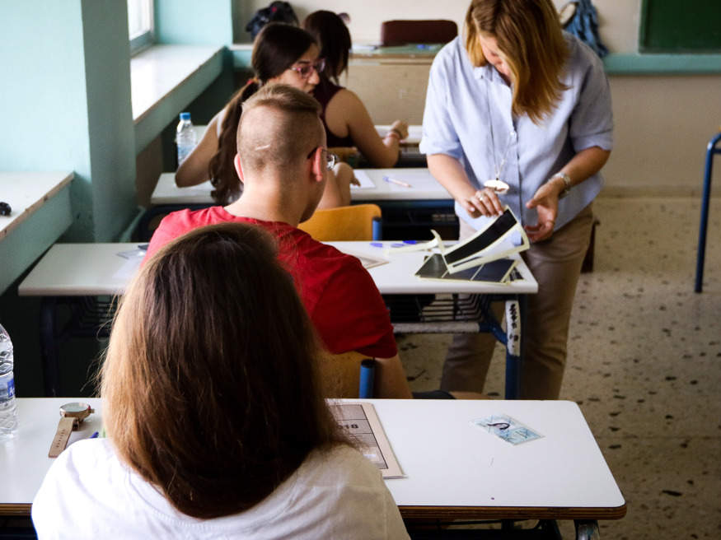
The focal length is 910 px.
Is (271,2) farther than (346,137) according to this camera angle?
Yes

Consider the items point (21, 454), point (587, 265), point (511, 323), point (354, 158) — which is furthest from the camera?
point (587, 265)

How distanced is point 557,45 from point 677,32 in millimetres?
4239

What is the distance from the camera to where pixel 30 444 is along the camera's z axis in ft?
4.91

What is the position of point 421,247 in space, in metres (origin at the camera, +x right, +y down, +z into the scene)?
(0.18, -0.07, 2.64)

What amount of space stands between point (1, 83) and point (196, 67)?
2525 millimetres

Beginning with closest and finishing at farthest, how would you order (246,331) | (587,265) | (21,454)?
1. (246,331)
2. (21,454)
3. (587,265)

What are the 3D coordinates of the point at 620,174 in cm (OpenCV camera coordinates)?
(181, -67, 645)

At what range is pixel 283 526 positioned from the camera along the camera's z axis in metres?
0.91

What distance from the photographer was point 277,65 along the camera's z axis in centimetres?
311

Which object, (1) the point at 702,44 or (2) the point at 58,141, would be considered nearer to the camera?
(2) the point at 58,141

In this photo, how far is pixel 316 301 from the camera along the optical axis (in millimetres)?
1608

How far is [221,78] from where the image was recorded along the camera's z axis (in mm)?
6056

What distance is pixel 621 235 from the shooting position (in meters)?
5.41

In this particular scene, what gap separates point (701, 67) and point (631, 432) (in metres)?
3.91

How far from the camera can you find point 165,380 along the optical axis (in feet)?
2.90

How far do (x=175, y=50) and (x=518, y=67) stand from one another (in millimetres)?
3724

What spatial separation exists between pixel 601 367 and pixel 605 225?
2.26 metres

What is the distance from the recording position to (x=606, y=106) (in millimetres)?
2518

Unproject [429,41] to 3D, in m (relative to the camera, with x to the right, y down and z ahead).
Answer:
(0.45, -1.48, 5.93)

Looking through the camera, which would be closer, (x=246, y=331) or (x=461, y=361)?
(x=246, y=331)

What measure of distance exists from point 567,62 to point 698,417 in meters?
1.39

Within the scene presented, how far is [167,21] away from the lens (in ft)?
19.5
